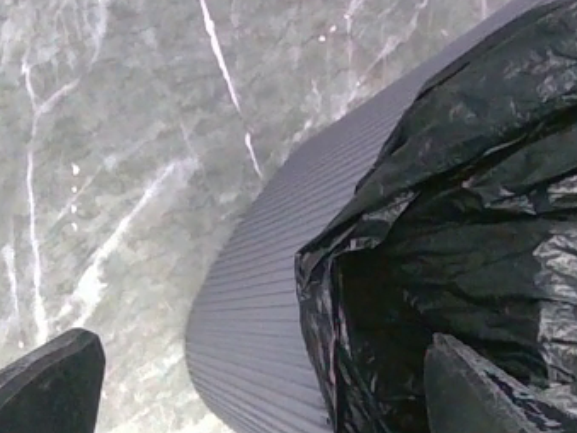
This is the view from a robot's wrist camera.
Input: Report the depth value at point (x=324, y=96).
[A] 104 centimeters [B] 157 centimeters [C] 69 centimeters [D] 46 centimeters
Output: D
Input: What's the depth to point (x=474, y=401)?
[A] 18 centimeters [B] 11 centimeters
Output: B
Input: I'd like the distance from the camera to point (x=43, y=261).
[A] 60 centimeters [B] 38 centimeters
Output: B
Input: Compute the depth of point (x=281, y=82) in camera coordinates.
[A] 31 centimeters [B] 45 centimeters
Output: B
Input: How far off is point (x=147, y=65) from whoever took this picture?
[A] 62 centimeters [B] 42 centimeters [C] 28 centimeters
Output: B
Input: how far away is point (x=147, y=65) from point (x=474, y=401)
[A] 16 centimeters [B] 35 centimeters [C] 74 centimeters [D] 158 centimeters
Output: B
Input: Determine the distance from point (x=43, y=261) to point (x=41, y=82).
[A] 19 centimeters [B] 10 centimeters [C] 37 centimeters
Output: B
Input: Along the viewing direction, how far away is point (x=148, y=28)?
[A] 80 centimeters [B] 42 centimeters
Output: B
